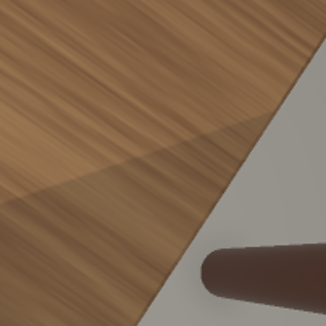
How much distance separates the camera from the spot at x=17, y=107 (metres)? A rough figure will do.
That's 0.24 m.

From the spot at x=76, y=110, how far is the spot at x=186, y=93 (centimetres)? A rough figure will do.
Close to 5 cm.

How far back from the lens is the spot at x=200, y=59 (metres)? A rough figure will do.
It's 0.26 m away.

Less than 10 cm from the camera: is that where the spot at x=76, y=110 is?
No

